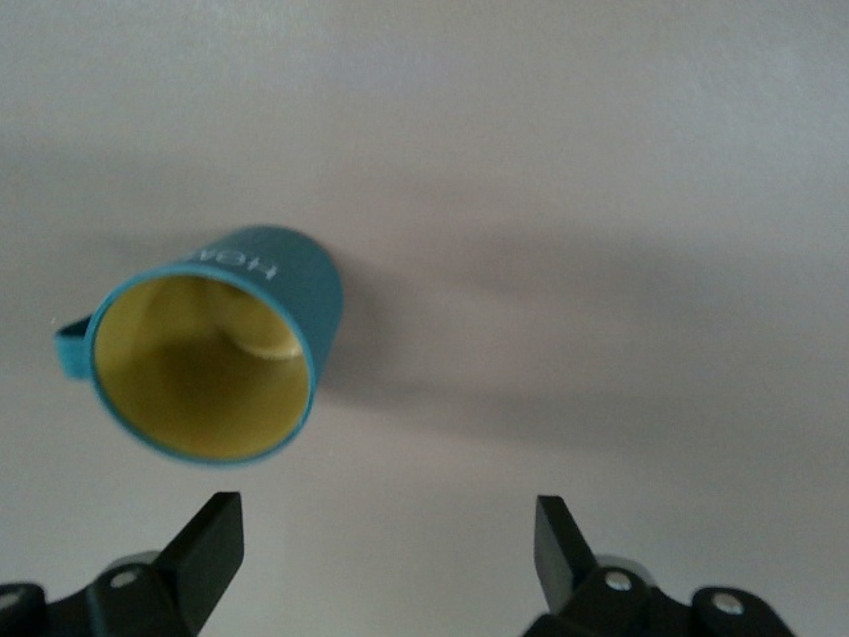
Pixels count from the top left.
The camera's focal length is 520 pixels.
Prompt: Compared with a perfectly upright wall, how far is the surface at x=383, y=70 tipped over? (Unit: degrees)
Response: 90

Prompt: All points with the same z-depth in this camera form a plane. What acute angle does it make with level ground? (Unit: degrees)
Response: 20

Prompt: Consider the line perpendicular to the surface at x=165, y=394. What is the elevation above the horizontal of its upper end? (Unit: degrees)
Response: 12

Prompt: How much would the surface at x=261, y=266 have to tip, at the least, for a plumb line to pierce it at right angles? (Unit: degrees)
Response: 85

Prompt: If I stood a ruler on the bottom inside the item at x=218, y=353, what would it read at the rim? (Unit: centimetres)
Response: 9

